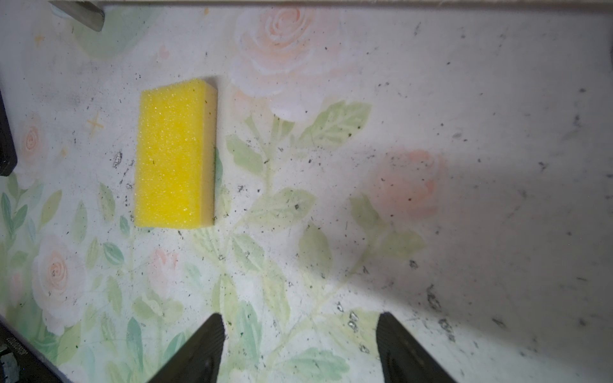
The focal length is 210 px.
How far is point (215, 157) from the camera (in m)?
0.19
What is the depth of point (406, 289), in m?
0.14
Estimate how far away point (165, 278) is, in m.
0.20
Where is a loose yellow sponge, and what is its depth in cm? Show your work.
Location: (175, 155)
Endpoints: (173, 228), (178, 82)
Size in the image = sqrt((178 - 173)**2 + (228 - 82)**2) = 146 px
Actual size ~ 11.5 cm
Distance from the camera = focal length * actual size / size in the image = 210 * 11.5 / 146 = 16.5 cm
